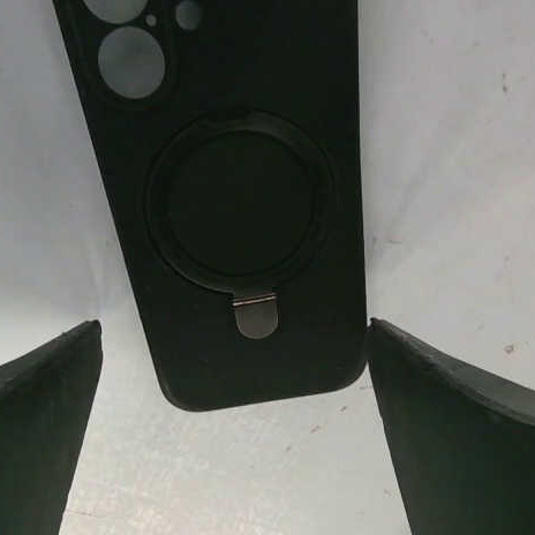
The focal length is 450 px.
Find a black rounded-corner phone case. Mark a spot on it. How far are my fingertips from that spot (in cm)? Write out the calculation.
Where the fingertips would meet: at (228, 329), depth ≈ 14.9 cm
Black rounded-corner phone case: at (228, 156), depth ≈ 12.8 cm
Forward = object depth - fingertip depth = 12.8 - 14.9 = -2.1 cm
Right of the fingertips ≈ 0.0 cm
Down from the fingertips ≈ -5.2 cm
Total distance = √(forward² + right² + down²) = √((-2.1)² + 0.0² + (-5.2)²) = 5.6 cm
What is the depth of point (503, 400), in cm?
8.2
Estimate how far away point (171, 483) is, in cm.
19.1
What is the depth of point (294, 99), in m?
0.124
